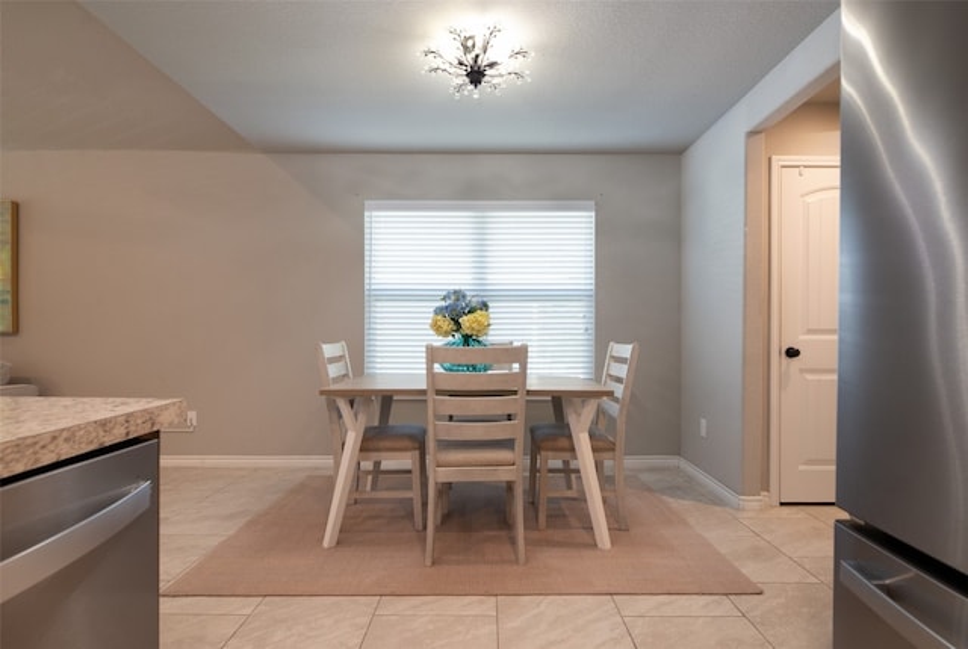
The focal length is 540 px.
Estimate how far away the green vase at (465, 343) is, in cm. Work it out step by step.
Opposite edges: (439, 366), (491, 366)
Actual span ≈ 29.2 cm
Span in pixels = 491 - 439 = 52 px
Depth = focal length · actual span / span in pixels = 540 · 29.2 / 52 = 303.2 cm
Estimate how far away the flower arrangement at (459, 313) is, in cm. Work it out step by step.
Opposite edges: (429, 320), (490, 320)
Actual span ≈ 33.0 cm
Span in pixels = 490 - 429 = 61 px
Depth = focal length · actual span / span in pixels = 540 · 33.0 / 61 = 292.1 cm
